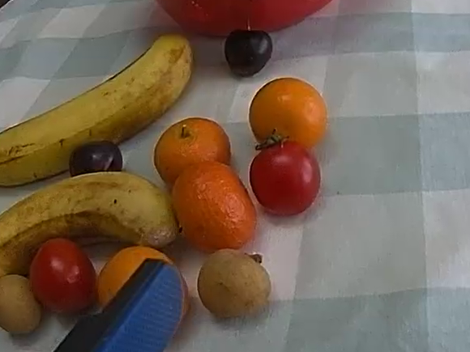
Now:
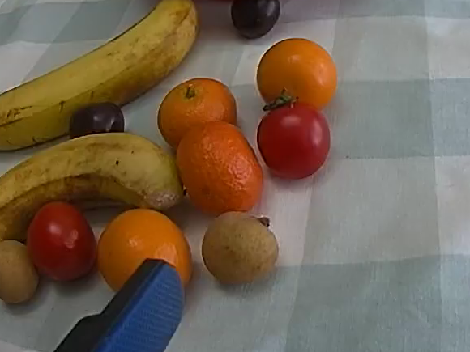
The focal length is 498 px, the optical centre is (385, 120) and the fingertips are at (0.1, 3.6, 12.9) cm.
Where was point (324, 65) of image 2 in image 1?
[314, 105]
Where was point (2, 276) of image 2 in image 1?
[6, 308]
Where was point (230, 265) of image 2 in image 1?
[225, 301]
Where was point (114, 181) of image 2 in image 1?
[113, 219]
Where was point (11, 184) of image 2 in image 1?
[14, 220]
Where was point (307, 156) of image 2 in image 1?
[298, 194]
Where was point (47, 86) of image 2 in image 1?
[47, 124]
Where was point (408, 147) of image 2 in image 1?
[397, 183]
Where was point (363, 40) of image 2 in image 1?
[354, 76]
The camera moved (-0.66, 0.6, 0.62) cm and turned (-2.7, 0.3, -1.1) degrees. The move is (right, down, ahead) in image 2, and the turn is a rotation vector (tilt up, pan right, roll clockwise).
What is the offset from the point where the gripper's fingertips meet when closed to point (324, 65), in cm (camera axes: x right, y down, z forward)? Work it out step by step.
In image 1: (314, 105)
Lens distortion: small
Corrected for the turn = (314, 105) rotated by (2.7, -0.3, 1.1) degrees = (312, 80)
Shift in y = 80 − 65 = 15 px
Pixels from centre = 80 − 120 = -40 px
Depth = (focal length × move down − pixels from centre × move ahead) ÷ shift = (498 × 0.6 − (-40) × 0.62) ÷ 15 = (298.8 − (-24.8)) ÷ 15 = 323.6 ÷ 15 = 21.6 cm
Right of the camera = (x − centre x) × depth ÷ focal length = (324 − 385) × 21.6 ÷ 498 = -2.6 cm
Down from the camera = (y − centre y) × depth ÷ focal length = (65 − 120) × 21.6 ÷ 498 = -2.4 cm
From the fingertips = (right, down, depth) − fingertips = (-2.6, -2.4, 21.6) − (0.1, 3.6, 12.9) = (-2.7, -6.0, 8.7) cm
If I closed now, would that point be between the fingertips? no
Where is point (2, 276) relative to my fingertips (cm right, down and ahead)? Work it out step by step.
In image 1: (6, 308)
Lens distortion: too large to triangulate
Estimated depth ≈ 15.0 cm
Right of the camera ≈ -15.6 cm
Down from the camera ≈ 6.3 cm
From the fingertips = (right, down, depth) − fingertips = (-15.6, 6.3, 15.0) − (0.1, 3.6, 12.9) = (-15.7, 2.7, 2.1) cm
If I closed now, would that point be between the fingertips? no
